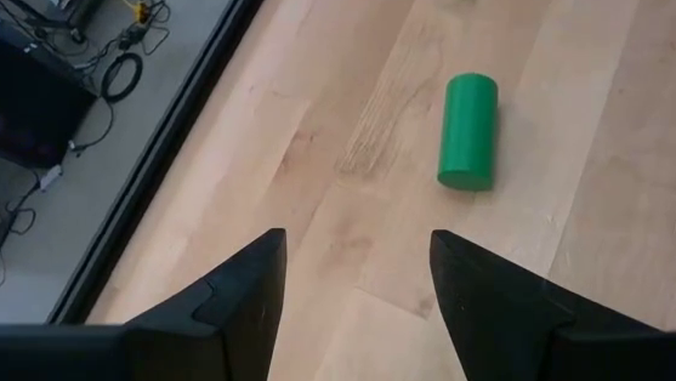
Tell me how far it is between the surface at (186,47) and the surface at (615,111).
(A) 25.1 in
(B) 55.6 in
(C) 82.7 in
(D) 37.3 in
(C) 82.7 in
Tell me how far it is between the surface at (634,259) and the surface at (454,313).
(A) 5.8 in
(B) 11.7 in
(A) 5.8 in
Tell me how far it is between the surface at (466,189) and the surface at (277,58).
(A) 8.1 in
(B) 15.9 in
(A) 8.1 in
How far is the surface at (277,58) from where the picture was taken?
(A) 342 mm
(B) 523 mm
(A) 342 mm
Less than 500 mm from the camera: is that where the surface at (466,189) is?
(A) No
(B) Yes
(B) Yes
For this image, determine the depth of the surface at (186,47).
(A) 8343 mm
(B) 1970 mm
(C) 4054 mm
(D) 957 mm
(B) 1970 mm
